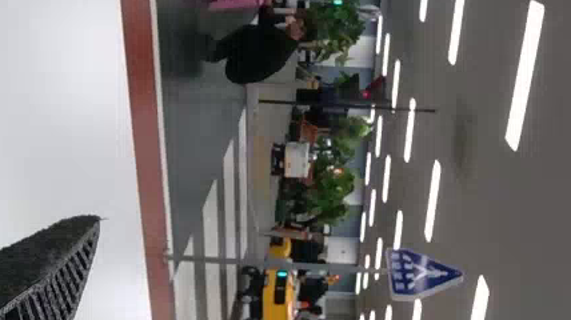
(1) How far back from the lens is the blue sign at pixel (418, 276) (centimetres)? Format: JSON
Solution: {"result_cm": 349.3}
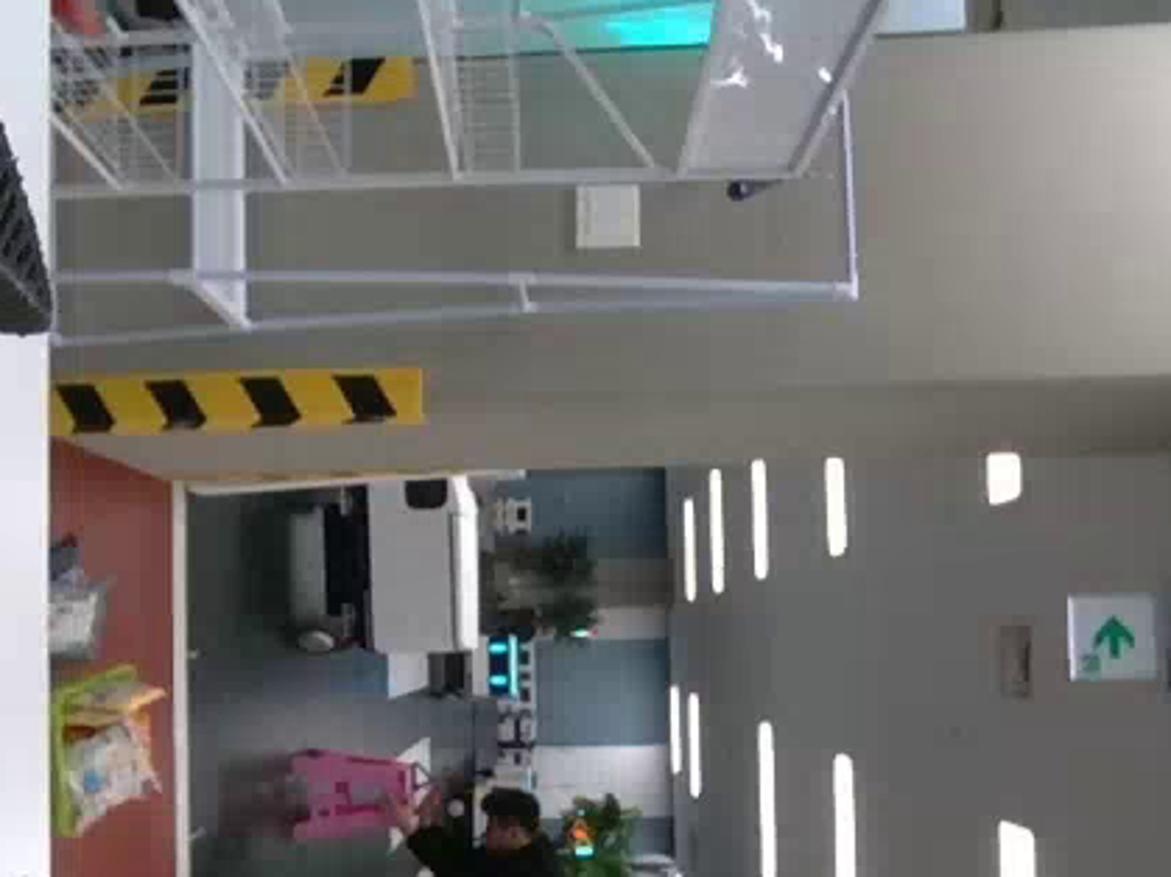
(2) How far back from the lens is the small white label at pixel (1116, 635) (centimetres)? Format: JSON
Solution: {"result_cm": 289.0}
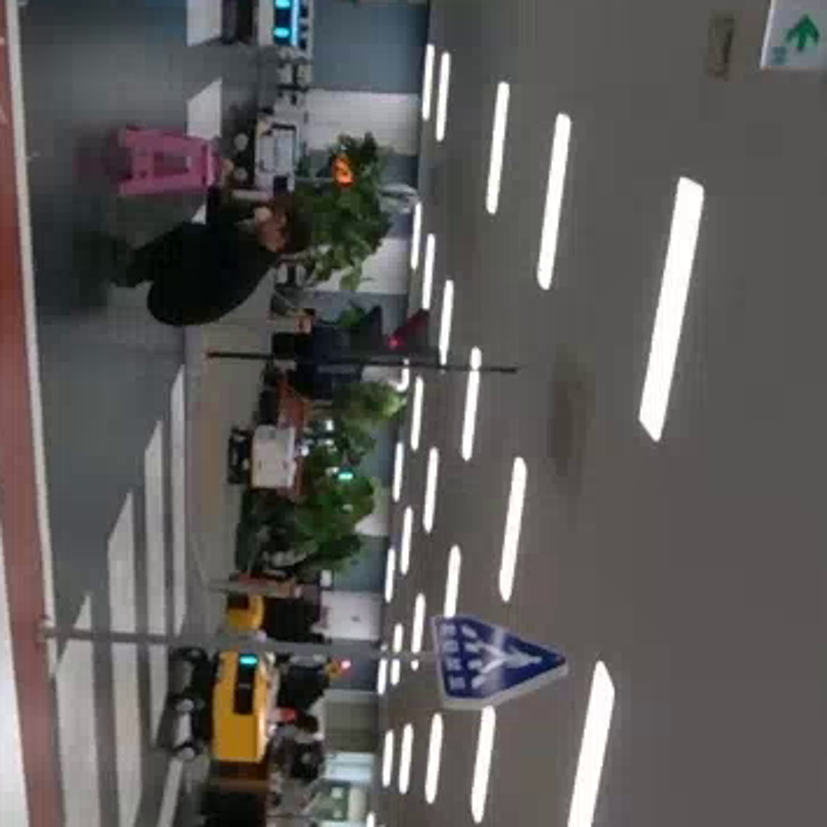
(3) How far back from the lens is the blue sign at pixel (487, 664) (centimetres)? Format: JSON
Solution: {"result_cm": 346.8}
